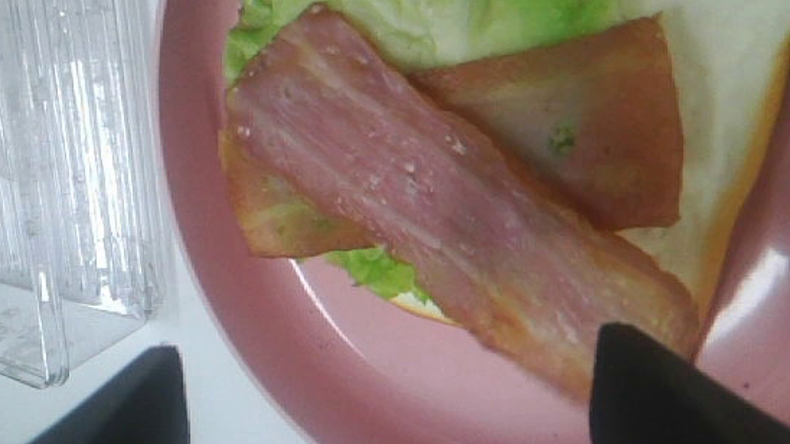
In the wrist camera view, aligning the jaws with the white bread slice near (721, 41) takes a move of 70 millimetres to the right and 50 millimetres up.
